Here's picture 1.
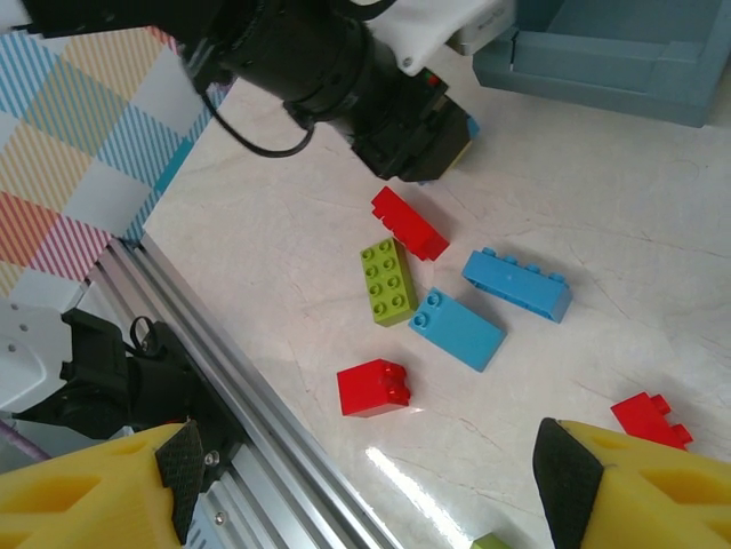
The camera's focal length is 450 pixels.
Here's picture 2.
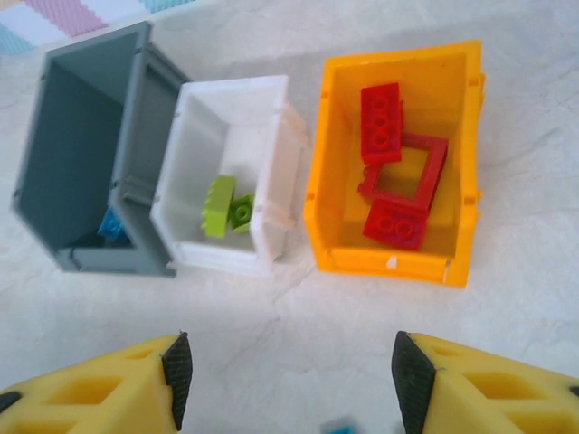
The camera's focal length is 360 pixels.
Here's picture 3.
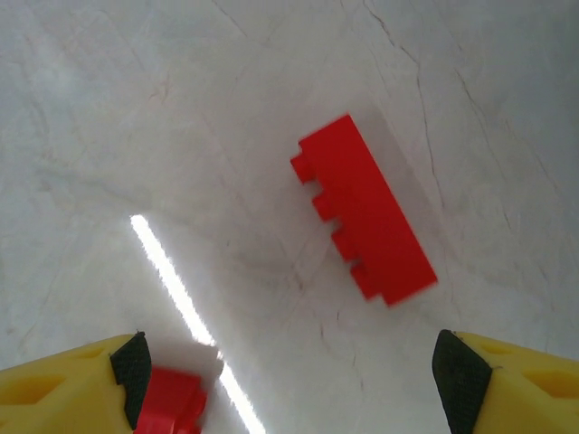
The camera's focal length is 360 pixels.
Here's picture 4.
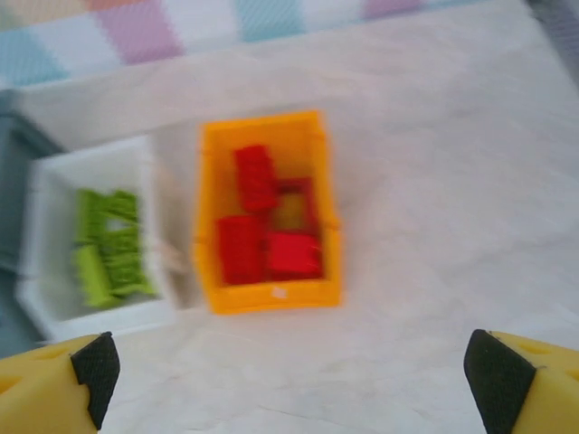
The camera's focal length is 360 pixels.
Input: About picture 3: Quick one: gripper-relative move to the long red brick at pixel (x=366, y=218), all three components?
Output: 0.025 m right; 0.021 m up; 0.037 m forward
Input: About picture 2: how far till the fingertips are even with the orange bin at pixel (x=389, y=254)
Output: approximately 0.171 m
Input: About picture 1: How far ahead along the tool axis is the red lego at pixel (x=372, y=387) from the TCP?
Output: approximately 0.177 m
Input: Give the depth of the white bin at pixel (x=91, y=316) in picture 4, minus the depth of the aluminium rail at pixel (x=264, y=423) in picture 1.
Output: -0.079 m
